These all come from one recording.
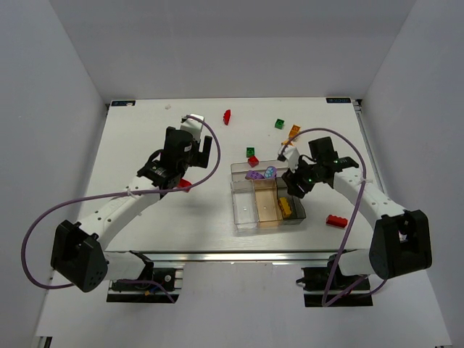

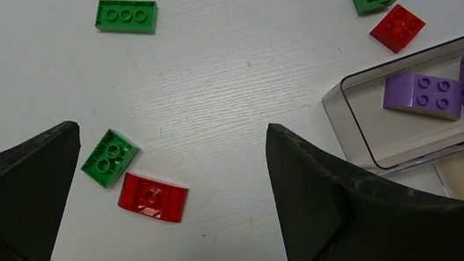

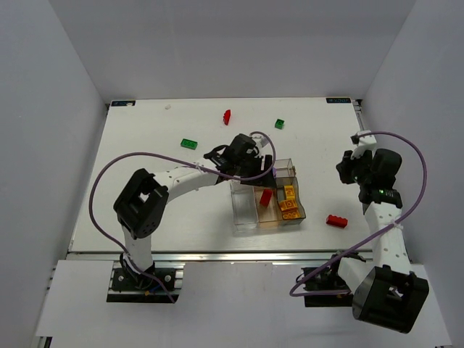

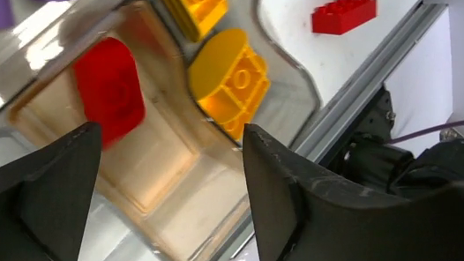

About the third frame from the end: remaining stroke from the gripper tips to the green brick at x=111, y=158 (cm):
8.0
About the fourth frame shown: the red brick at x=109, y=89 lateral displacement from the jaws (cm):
left 3.8
